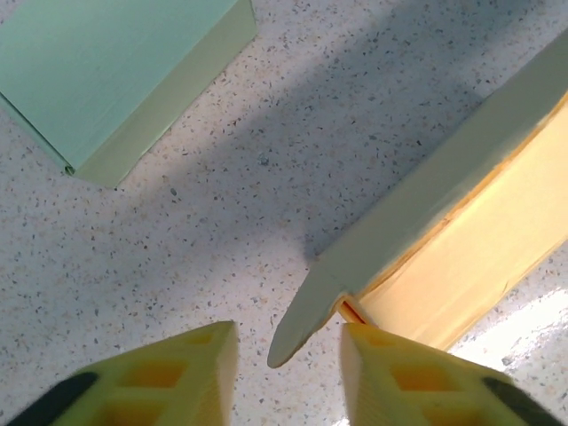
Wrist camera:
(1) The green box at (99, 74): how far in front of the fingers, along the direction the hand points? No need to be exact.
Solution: Something like 14 centimeters.
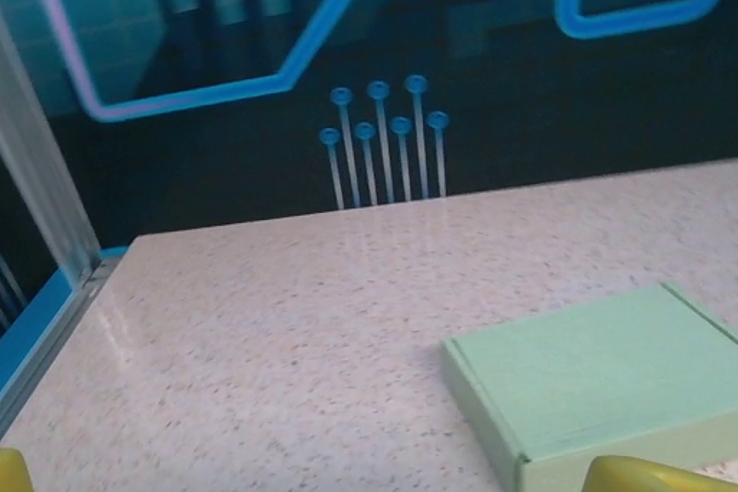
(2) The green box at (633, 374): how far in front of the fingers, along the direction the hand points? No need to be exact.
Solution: Something like 18 centimeters.
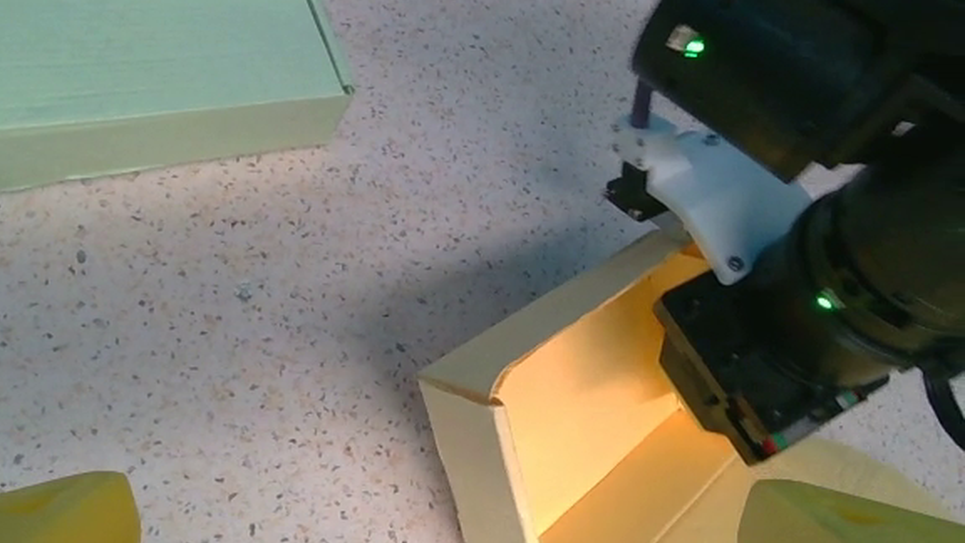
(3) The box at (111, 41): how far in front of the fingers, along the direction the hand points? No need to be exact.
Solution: Something like 19 centimeters.
